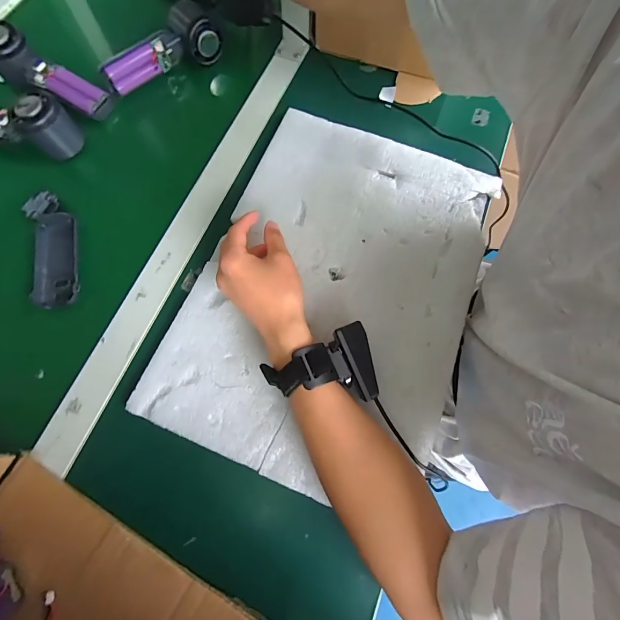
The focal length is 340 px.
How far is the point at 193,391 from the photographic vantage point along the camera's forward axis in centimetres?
32.6

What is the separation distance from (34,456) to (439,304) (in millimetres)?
417

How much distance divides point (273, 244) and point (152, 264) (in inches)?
5.88

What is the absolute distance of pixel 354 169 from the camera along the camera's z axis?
40.9 centimetres

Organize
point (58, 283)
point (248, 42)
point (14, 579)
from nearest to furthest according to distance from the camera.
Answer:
point (14, 579), point (58, 283), point (248, 42)

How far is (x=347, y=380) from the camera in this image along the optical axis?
12.08 inches

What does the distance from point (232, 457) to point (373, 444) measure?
132mm

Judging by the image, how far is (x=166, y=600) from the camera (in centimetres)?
27.6

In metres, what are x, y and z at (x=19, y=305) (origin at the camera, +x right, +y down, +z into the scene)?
(-0.458, -0.007, 0.535)

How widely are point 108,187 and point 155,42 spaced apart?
21.1 centimetres

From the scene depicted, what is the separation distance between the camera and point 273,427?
318 millimetres

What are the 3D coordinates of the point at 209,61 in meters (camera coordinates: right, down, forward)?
(-0.138, -0.340, 0.464)

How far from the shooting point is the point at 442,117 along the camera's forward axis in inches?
17.90

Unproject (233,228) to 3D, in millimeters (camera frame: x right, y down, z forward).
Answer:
(-73, -78, 325)

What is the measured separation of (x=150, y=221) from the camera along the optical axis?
0.588 meters

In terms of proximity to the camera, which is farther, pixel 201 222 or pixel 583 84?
pixel 201 222

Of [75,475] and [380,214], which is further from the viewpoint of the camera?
[380,214]

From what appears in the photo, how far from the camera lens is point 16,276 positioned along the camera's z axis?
535 millimetres

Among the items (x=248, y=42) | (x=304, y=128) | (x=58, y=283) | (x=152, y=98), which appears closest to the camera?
(x=58, y=283)

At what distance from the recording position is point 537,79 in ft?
0.832

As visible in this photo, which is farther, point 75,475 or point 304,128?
point 304,128

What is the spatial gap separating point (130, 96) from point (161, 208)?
0.552 feet

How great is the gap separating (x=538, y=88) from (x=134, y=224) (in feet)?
1.869
